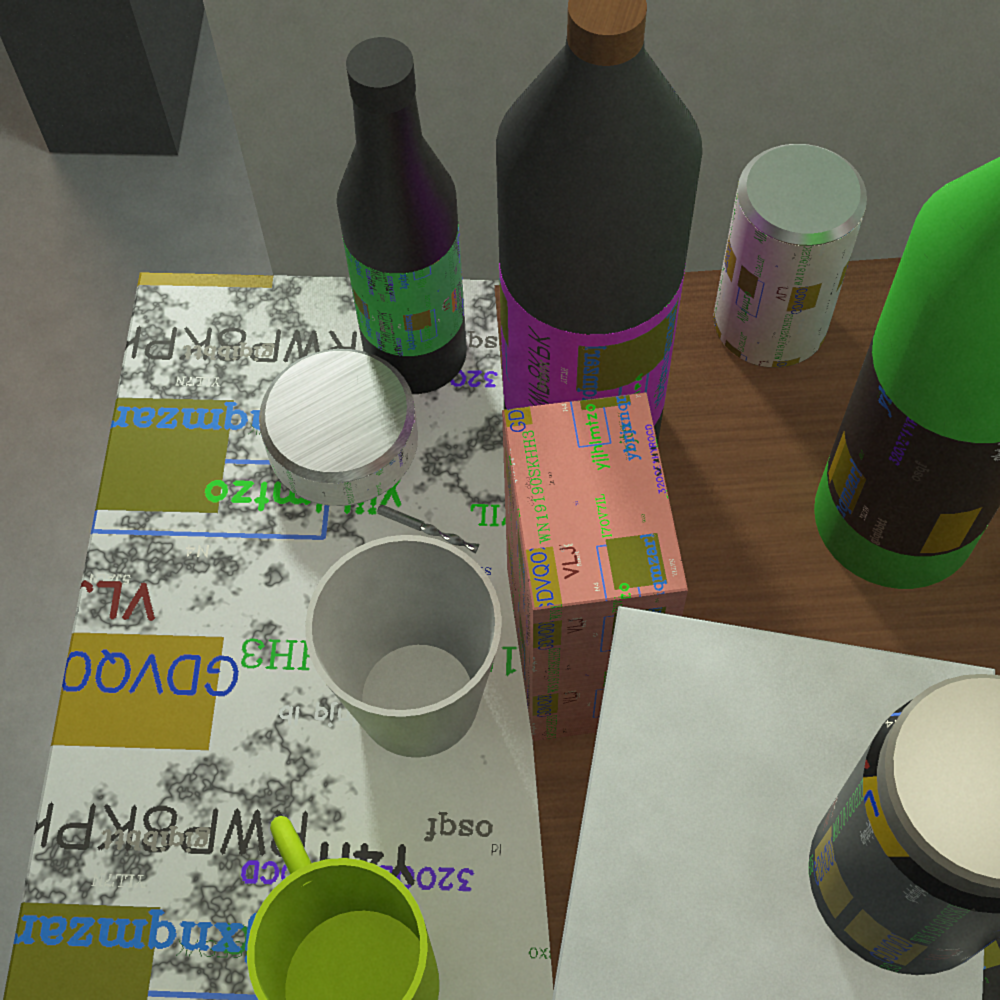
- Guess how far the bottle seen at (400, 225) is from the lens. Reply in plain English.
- The distance from the camera to the bottle seen at (400, 225) is 718 mm.
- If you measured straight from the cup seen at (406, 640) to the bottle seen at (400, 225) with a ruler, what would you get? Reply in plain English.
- The real-world distance between the cup seen at (406, 640) and the bottle seen at (400, 225) is approximately 212 mm.
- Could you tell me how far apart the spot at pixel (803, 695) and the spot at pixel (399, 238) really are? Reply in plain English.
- The distance separating the spot at pixel (803, 695) and the spot at pixel (399, 238) is roughly 307 mm.
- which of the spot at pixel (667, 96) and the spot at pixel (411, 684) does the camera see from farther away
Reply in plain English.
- Measured from the camera, the farther of the spot at pixel (667, 96) and the spot at pixel (411, 684) is the spot at pixel (411, 684).
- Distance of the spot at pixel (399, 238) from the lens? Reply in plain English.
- Along the camera's viewing axis, the spot at pixel (399, 238) is 723 mm out.
